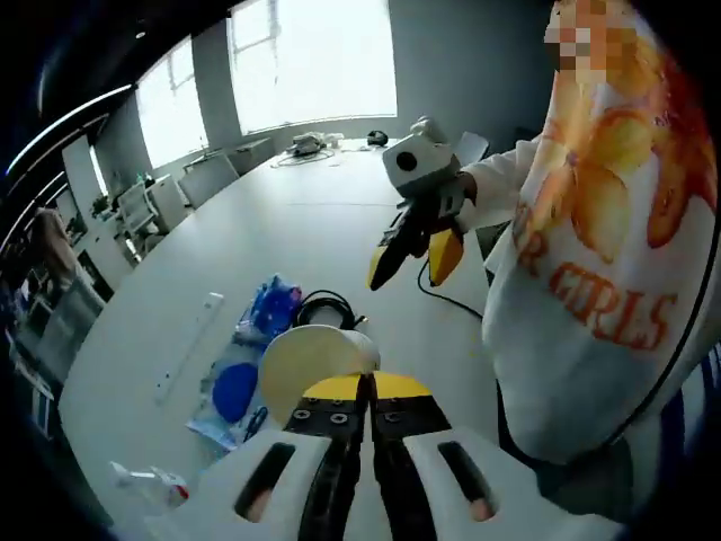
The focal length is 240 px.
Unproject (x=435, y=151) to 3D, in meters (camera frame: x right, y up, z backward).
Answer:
(0.073, 0.125, -0.228)

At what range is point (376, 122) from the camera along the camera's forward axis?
6.293ft

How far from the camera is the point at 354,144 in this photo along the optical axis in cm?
149.5

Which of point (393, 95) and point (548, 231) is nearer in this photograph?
point (548, 231)

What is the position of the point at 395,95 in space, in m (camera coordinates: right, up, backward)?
(0.255, 1.535, -1.702)

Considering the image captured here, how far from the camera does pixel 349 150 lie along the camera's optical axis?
135.4 centimetres

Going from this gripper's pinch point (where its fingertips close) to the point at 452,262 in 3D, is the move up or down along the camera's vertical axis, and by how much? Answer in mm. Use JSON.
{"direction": "up", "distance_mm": 55}

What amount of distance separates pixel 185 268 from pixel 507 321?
786 millimetres

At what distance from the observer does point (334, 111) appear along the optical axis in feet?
6.438

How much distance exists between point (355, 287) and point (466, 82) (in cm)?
212.7

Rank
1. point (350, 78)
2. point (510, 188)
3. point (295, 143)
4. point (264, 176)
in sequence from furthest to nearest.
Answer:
point (350, 78) → point (295, 143) → point (264, 176) → point (510, 188)

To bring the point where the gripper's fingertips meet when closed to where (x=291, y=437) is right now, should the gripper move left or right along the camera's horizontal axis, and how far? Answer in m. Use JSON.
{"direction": "left", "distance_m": 0.020}

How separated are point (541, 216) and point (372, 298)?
0.338 metres

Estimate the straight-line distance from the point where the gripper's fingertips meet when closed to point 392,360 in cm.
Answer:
24.7

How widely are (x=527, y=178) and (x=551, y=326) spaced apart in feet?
0.505

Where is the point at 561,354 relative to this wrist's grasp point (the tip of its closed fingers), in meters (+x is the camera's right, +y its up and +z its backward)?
(0.163, -0.021, -0.014)

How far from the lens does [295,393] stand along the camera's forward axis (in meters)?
0.119

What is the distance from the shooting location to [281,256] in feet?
1.880

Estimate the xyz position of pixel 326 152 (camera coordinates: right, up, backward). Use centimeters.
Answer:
(-26.1, 73.1, -137.2)

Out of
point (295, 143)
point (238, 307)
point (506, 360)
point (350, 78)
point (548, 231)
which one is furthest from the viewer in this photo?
point (350, 78)

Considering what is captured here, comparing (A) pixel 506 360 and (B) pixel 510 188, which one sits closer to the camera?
(A) pixel 506 360

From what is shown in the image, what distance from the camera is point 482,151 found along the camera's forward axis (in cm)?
79.2

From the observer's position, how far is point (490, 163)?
0.880 ft

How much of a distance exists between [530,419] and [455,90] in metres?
2.285

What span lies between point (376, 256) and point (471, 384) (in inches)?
9.80

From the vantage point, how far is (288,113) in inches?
79.40

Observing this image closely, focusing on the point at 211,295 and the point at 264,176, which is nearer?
the point at 211,295
